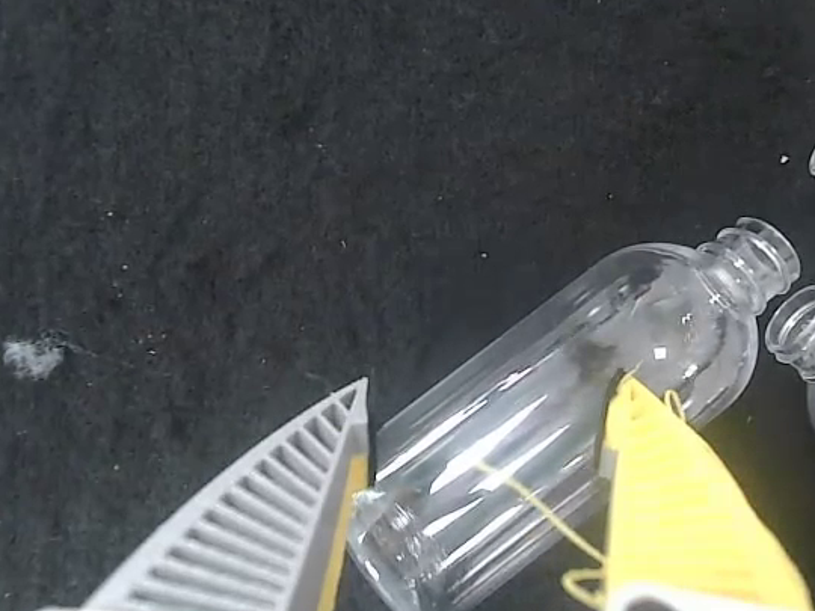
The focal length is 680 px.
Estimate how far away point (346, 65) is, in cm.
17.1
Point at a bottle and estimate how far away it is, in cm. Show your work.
Position in the image: (441, 533)
Edges: (361, 569), (782, 237)
Size in the image = √((782 − 361)² + (569 − 237)²) = 536 px
Real size ≈ 11.3 cm
Depth = focal length × real size ÷ size in the image = 680 × 11.3 ÷ 536 = 14.3 cm
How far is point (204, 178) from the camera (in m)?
0.169
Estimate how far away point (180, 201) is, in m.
0.169
